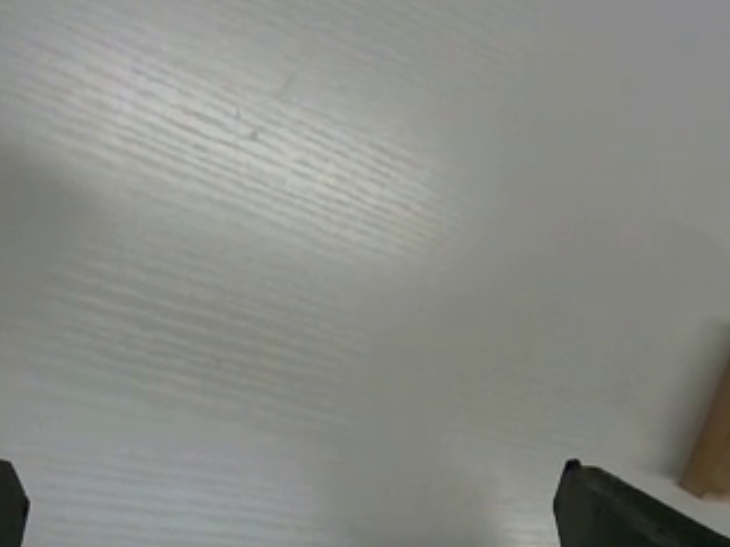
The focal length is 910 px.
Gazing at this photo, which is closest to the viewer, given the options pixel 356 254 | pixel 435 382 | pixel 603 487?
pixel 603 487

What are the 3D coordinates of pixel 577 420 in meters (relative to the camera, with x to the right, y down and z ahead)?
(0.089, 0.061, 0.381)

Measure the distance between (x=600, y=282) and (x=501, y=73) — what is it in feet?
0.323

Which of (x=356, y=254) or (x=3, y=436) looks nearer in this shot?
(x=3, y=436)

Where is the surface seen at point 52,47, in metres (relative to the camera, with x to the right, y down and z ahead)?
(-0.083, -0.059, 0.244)

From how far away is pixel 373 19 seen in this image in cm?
28.7

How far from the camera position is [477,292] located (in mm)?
336

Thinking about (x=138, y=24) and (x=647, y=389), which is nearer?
(x=138, y=24)

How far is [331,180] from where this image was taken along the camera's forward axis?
0.295m

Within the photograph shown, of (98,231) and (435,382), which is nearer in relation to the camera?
(98,231)

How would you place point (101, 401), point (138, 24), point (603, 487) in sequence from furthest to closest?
1. point (101, 401)
2. point (138, 24)
3. point (603, 487)

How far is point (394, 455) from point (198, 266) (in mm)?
110

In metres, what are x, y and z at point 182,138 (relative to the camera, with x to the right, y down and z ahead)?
(-0.053, -0.039, 0.267)

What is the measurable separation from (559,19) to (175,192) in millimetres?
145

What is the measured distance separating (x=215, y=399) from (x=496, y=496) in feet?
0.452

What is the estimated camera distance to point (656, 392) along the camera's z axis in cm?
40.0

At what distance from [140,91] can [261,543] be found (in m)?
0.161

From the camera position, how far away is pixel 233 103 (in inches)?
10.72

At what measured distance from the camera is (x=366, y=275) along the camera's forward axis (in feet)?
1.019

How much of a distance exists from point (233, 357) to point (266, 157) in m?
0.065

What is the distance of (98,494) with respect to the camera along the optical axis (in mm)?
283

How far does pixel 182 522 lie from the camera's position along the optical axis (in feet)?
0.986

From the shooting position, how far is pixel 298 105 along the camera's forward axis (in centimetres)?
28.2
